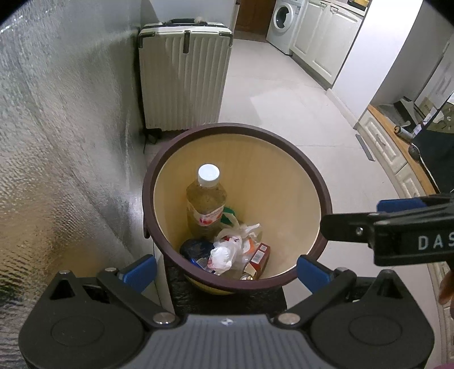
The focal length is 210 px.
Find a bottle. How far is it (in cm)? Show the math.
Position in the image: (205, 195)
Edge pixels: (187, 202), (225, 202)
Apparent size = 225 − 187 = 38 px
True size ≈ 6.5 cm
Distance from the camera = focal length × true size ÷ apparent size = 210 × 6.5 ÷ 38 = 35.9 cm
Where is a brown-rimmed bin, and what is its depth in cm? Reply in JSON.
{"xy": [271, 183], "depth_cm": 36.4}
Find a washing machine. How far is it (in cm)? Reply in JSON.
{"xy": [279, 36], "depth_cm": 185.2}
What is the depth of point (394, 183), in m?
1.07
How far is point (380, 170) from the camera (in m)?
1.14
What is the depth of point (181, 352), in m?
0.04
